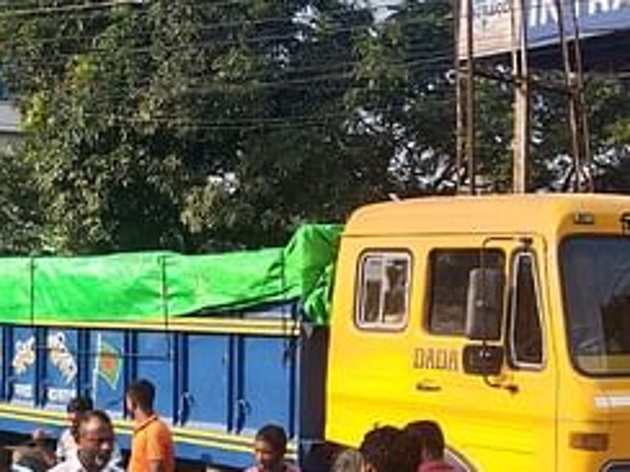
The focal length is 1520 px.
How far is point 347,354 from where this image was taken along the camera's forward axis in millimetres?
9603

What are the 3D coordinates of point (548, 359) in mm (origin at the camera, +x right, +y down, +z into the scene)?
(1204, 656, 8249)

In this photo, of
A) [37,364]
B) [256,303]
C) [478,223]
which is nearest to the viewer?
[478,223]

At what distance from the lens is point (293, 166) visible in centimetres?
2224

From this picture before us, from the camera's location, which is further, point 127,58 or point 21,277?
point 127,58

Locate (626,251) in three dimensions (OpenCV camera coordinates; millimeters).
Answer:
(1676, 95, 8738)

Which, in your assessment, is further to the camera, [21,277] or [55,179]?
[55,179]

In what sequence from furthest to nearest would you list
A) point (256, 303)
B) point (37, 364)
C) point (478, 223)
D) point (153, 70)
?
point (153, 70) → point (37, 364) → point (256, 303) → point (478, 223)

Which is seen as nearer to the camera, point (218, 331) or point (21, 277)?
point (218, 331)

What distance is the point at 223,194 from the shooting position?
73.0 feet

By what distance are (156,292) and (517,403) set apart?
13.6 feet

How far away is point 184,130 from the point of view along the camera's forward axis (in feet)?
72.5

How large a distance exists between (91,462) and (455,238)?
3.09 metres

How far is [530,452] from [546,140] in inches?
711

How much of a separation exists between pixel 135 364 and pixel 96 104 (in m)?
11.1

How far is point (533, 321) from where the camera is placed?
8426 mm

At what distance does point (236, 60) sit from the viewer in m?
21.8

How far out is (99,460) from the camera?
6.74m

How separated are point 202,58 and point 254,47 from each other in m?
0.82

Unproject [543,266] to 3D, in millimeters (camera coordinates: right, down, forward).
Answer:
(1203, 174, 8469)

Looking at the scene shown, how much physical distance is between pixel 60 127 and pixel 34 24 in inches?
93.7

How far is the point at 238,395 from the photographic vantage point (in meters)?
10.9

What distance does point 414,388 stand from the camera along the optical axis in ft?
29.7
